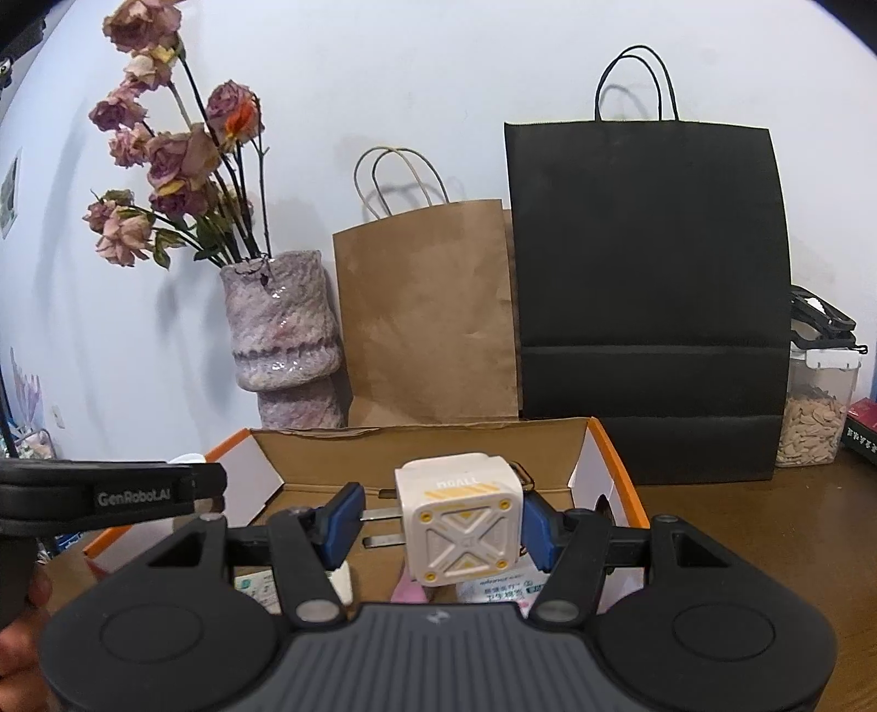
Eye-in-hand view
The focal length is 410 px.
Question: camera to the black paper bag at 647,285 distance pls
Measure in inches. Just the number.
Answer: 11.7

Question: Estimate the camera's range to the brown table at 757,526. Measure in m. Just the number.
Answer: 0.242

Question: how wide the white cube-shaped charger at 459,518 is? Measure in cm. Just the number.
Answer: 3.7

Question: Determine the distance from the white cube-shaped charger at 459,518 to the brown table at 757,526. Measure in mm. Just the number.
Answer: 286

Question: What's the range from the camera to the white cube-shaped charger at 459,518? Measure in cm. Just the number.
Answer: 12.0

